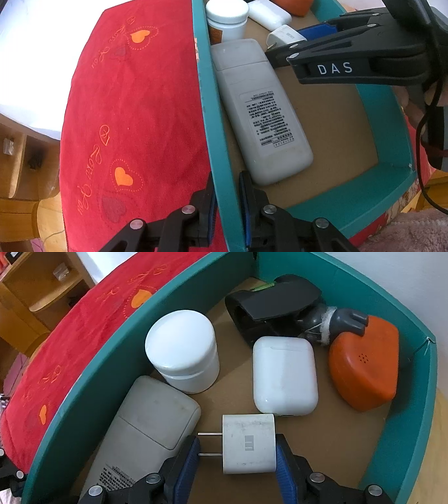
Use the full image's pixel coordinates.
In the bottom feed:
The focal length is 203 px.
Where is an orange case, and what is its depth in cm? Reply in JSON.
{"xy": [365, 369], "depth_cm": 10.4}
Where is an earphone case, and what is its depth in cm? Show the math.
Location: (283, 378)
Endpoints: (252, 376), (316, 376)
Size in the image = 316 - 252 = 64 px
Physical size ≈ 4.1 cm
Depth = focal length × physical size / size in the image = 203 × 4.1 / 64 = 13.0 cm
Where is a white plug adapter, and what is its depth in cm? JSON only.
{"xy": [249, 443], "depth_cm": 10.7}
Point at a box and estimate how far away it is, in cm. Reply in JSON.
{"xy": [402, 430], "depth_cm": 9.8}
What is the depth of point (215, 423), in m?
0.131
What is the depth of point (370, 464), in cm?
11.6
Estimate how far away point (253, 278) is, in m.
0.174
